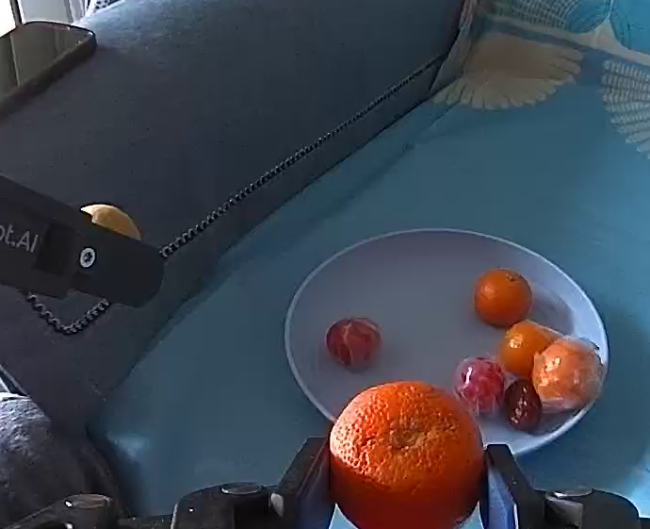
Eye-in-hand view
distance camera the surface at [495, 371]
38.0 cm
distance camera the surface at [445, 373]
41.5 cm
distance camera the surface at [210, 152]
47.7 cm
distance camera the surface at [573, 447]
37.1 cm
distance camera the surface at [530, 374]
39.3 cm
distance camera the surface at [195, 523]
8.6 cm
